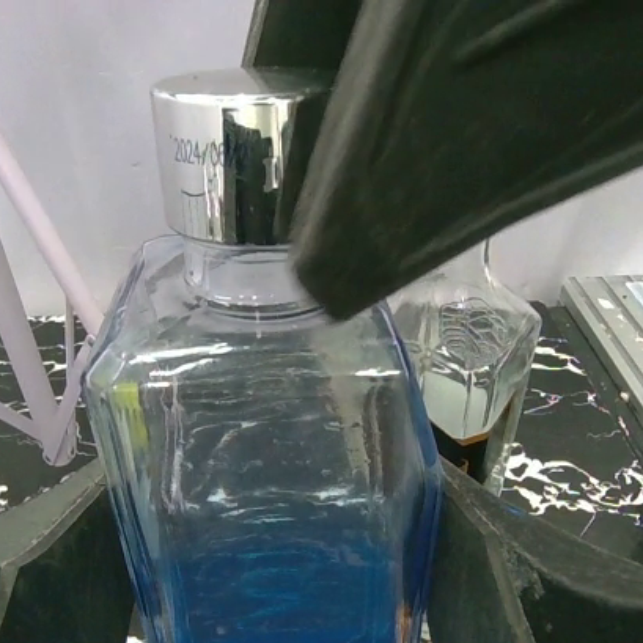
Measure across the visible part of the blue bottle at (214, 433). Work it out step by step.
True size ≈ 4.9 cm
Opposite edges: (105, 461), (414, 383)
Size in pixels = √((414 − 105)² + (461 − 383)²) = 319 px
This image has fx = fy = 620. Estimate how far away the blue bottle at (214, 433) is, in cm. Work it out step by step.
Depth = focal length × true size ÷ size in pixels = 620 × 4.9 ÷ 319 = 9.5 cm
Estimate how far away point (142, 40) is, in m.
0.535
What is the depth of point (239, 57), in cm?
54.2
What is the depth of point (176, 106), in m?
0.083
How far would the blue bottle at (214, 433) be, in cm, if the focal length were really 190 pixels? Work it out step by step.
Depth = focal length × true size ÷ size in pixels = 190 × 4.9 ÷ 319 = 2.9 cm
